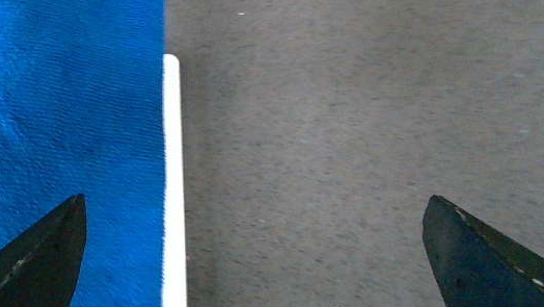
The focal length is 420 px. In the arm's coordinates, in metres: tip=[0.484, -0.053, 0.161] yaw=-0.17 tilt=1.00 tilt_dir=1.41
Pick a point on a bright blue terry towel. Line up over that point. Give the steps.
Bright blue terry towel: pixel (63, 112)
Where the gripper would land: (223, 298)
Error right in the picture ≈ -0.083 m
Error up in the picture ≈ 0.072 m
Picture right, in the arm's axes = (cos(yaw), sin(yaw)) = (cos(-0.17), sin(-0.17)) = (0.986, -0.169)
Picture up, in the arm's axes = (-sin(yaw), cos(yaw)) = (0.169, 0.986)
Move = error right × picture right + error up × picture up = -0.083 × (0.986, -0.169) + 0.072 × (0.169, 0.986) = (-0.070, 0.085) m
Goal = tip + move = (0.484, -0.053) + (-0.070, 0.085) = (0.414, 0.032) m
Distance to move = √((-0.070)² + 0.085²) = 0.110 m
Already lined up (within 0.02 m)? 0.110 ≥ 0.02, so no
